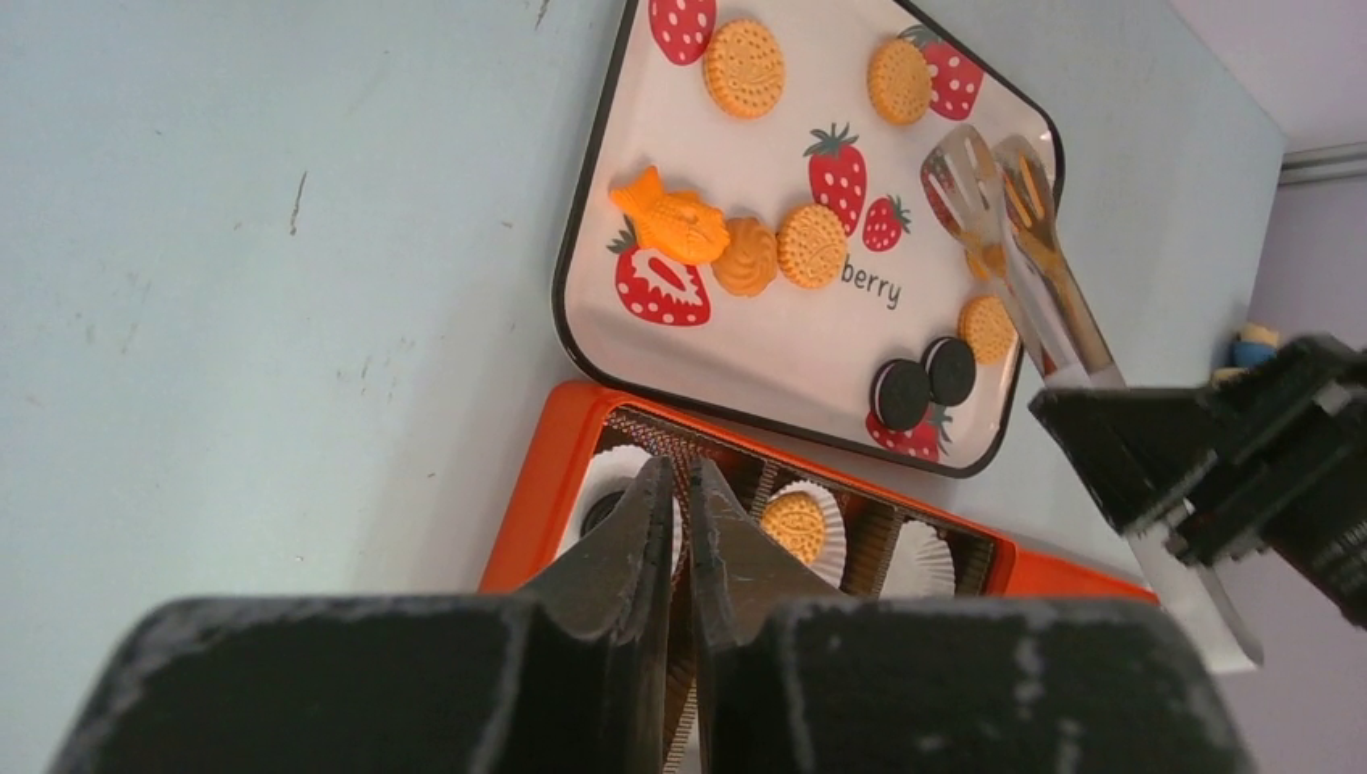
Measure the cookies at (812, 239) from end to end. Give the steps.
Physical span: about 4.5 cm
Edges: (812, 205), (812, 287)
Apparent span = 287 - 205 = 82 px
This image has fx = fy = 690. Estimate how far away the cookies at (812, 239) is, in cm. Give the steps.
Distance from the camera = focal length * physical span / apparent span = 690 * 4.5 / 82 = 37.9 cm
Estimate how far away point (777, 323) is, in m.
0.395
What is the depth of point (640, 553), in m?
0.091
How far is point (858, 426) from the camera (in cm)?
43.6
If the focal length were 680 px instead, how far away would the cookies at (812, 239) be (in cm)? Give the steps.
Distance from the camera = focal length * physical span / apparent span = 680 * 4.5 / 82 = 37.3 cm
